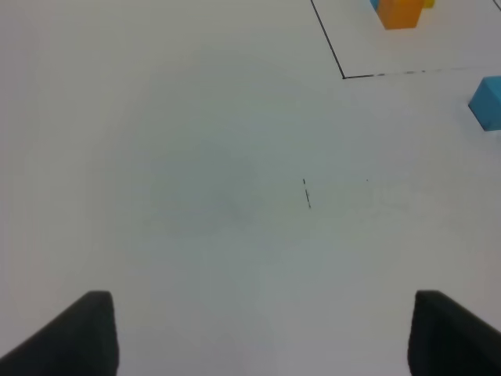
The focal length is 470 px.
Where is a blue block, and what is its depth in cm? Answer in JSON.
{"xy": [489, 103], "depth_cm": 48.0}
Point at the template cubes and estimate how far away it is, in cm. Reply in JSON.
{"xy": [401, 12], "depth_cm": 57.4}
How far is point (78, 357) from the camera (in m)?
0.105
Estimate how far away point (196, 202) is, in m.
0.428
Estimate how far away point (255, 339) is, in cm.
35.7
